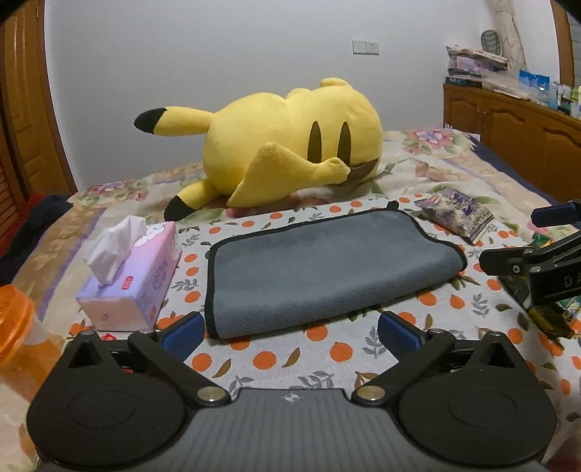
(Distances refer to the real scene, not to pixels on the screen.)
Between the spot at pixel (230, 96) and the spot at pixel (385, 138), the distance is 96.3 cm.
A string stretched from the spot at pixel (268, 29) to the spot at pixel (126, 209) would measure 127.3 cm.
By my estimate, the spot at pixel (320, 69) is 130.2 cm from the camera.
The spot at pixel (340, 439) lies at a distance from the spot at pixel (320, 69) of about 167.0 cm.
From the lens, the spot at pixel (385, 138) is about 82.6 cm away.
